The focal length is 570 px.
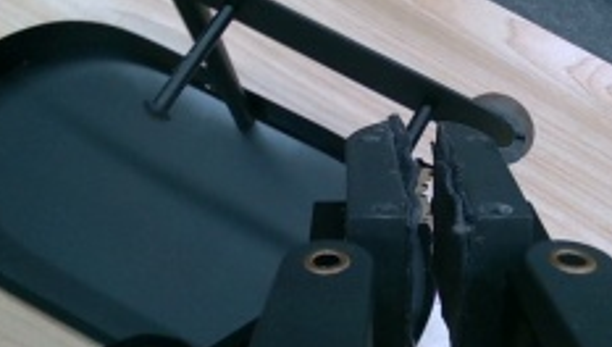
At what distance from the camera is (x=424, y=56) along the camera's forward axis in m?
0.374

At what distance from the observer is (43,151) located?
361 millimetres

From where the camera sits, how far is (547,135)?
0.355 meters

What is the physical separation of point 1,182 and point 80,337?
0.105 meters

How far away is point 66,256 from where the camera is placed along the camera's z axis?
34.3 centimetres

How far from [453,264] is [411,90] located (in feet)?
0.298

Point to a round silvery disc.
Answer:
(516, 111)

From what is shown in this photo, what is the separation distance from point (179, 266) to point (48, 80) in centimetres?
14.7

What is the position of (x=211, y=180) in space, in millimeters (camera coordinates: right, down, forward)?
(-55, 3, 350)

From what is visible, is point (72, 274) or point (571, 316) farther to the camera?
point (72, 274)

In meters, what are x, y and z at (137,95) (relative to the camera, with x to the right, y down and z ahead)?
(-0.103, -0.049, 0.367)

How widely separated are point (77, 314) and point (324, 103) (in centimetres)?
18.6

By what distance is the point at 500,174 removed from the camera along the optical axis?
0.283ft

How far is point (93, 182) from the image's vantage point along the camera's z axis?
1.161 feet

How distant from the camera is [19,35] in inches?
13.78

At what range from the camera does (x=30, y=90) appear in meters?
0.371

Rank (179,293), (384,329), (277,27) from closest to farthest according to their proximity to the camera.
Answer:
(384,329) → (277,27) → (179,293)
